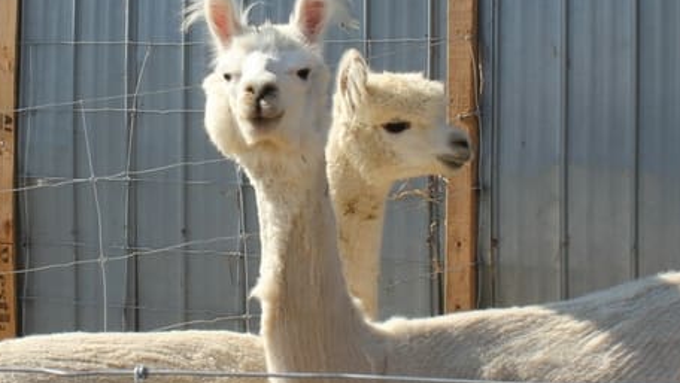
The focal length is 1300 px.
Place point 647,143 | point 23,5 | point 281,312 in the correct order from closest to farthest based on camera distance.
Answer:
1. point 281,312
2. point 647,143
3. point 23,5

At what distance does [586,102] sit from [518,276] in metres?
0.79

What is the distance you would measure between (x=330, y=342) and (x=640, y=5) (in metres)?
2.54

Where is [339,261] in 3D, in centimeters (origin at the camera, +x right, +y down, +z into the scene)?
(0, 20, 378)

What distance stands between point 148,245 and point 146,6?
1.16 m

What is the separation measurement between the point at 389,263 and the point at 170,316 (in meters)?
1.13

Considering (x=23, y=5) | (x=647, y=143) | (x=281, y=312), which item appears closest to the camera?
(x=281, y=312)

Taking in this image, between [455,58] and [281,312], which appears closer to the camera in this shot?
[281,312]

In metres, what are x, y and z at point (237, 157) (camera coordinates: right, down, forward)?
(-0.29, -0.10, 3.71)

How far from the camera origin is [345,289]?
381 centimetres

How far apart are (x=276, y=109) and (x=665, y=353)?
131 centimetres

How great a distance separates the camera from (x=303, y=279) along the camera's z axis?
3621 millimetres

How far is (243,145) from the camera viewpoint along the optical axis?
3631 millimetres

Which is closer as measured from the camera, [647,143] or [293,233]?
[293,233]

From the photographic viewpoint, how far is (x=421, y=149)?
4799 millimetres

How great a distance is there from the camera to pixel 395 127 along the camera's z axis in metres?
4.86

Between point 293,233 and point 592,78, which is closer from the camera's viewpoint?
point 293,233

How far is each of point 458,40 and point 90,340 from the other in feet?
7.09

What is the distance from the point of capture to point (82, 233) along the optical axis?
21.0ft

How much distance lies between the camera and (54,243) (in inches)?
255

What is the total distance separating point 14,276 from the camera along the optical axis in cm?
645

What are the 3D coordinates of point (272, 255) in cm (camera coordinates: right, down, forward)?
(-19, 18, 361)

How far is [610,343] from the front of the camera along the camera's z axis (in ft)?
12.6
